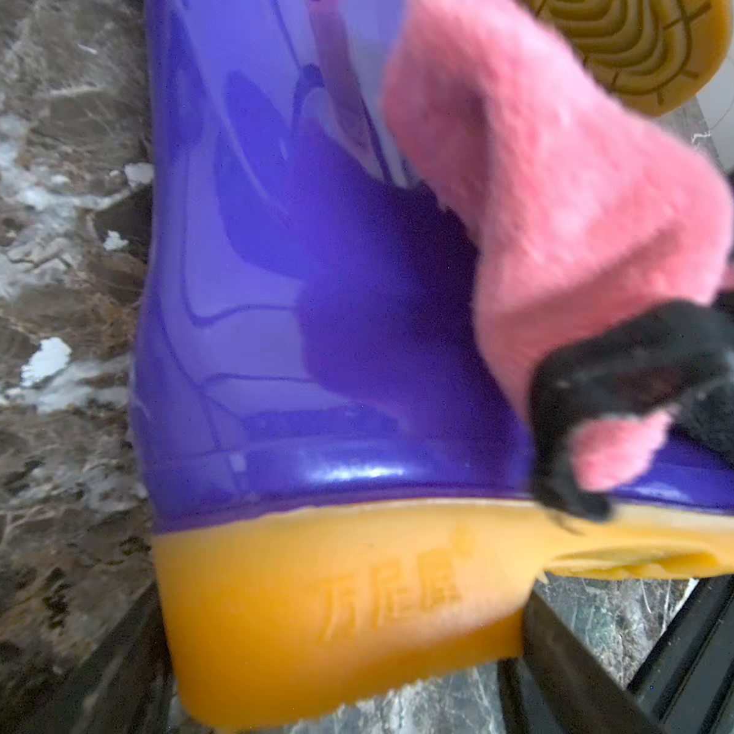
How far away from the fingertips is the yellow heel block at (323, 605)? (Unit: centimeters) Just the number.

3

